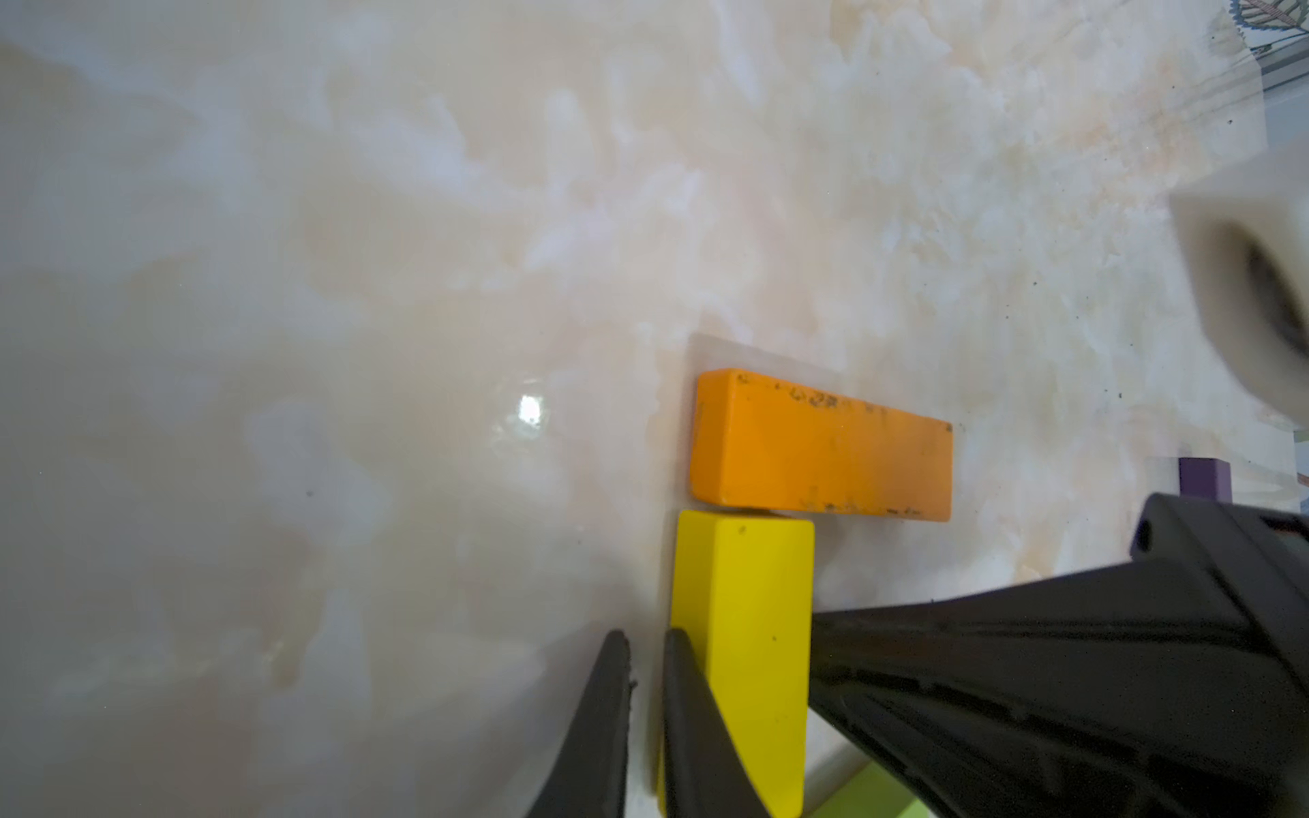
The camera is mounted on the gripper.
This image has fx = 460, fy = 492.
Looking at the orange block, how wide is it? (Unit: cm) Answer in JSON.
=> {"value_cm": 2.7}
